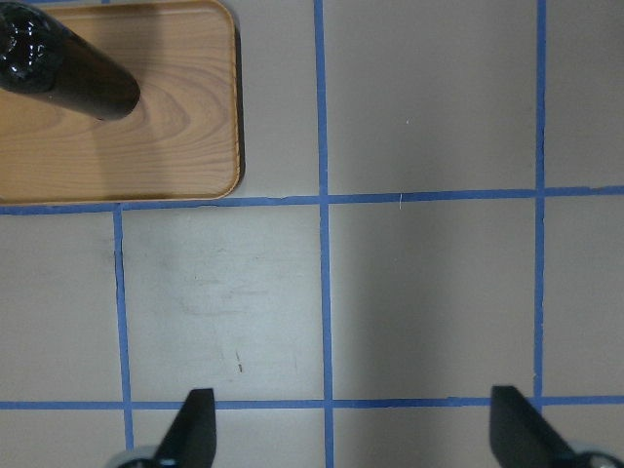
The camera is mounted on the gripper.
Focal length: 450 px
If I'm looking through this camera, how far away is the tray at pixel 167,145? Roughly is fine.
52 centimetres.
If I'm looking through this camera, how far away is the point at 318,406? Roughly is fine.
53 centimetres.
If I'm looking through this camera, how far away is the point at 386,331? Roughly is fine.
52 centimetres.
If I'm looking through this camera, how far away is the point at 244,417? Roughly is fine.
54 centimetres.
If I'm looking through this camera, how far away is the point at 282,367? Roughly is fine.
53 centimetres.
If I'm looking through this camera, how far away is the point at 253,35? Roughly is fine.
51 centimetres.
